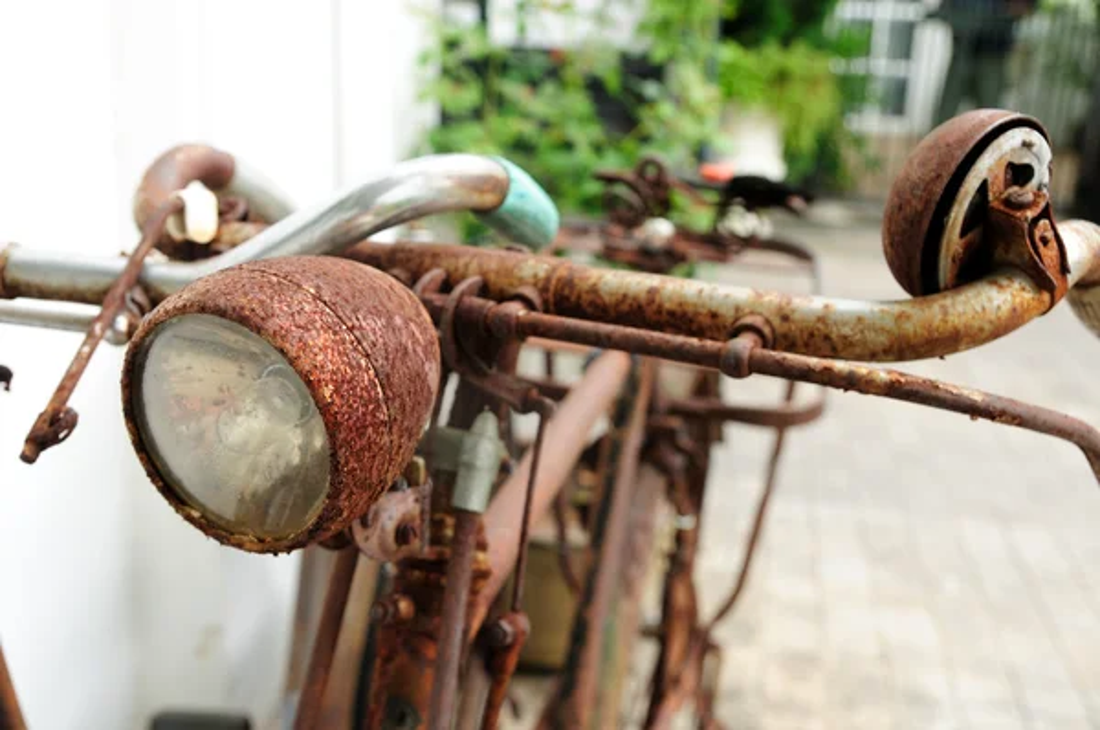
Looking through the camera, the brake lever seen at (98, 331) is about 62.6 centimetres away.
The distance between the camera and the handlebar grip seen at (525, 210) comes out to 70.1 centimetres.
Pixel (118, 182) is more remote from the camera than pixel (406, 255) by 34.6 centimetres.
